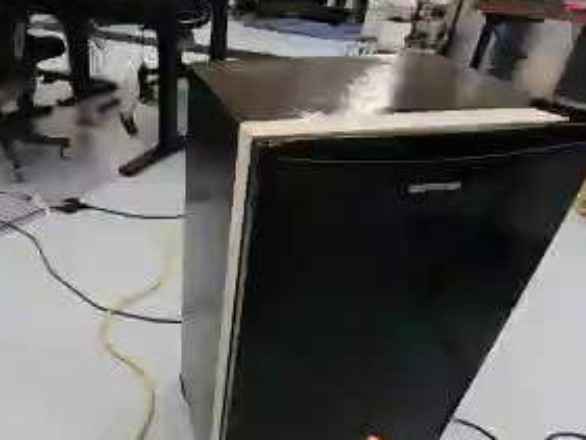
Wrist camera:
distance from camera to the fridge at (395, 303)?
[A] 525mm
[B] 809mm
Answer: [B] 809mm
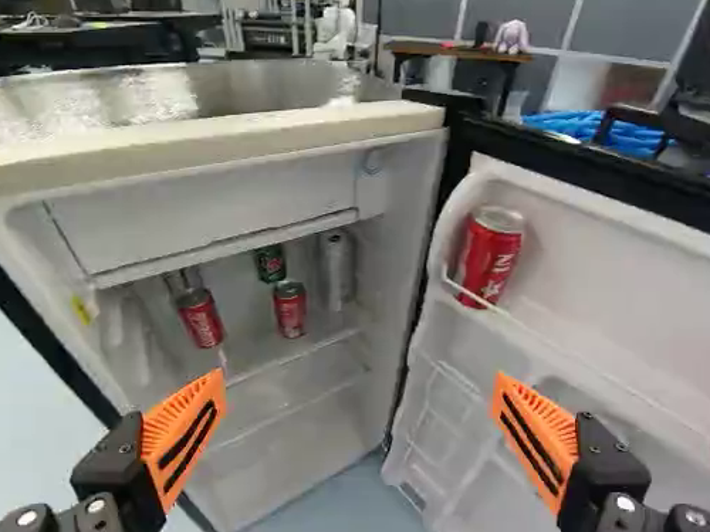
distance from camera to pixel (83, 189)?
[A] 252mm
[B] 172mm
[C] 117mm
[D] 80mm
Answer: [A] 252mm
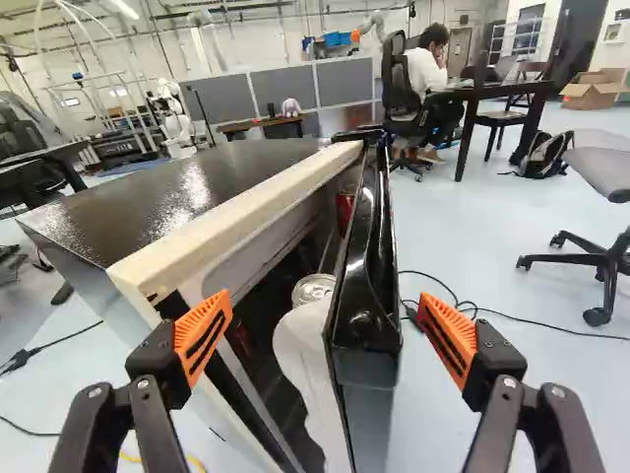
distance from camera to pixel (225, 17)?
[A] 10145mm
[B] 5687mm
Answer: [B] 5687mm
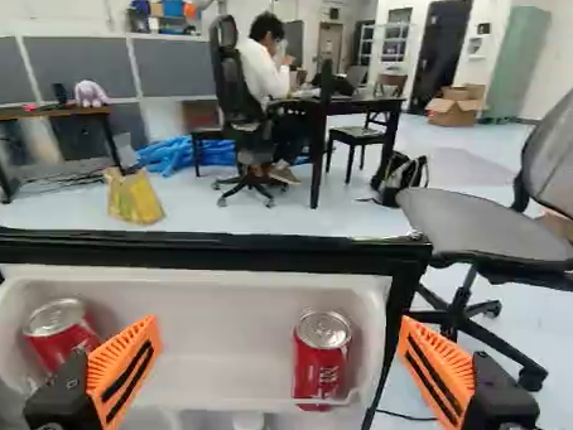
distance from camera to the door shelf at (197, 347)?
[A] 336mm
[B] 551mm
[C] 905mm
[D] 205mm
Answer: [A] 336mm
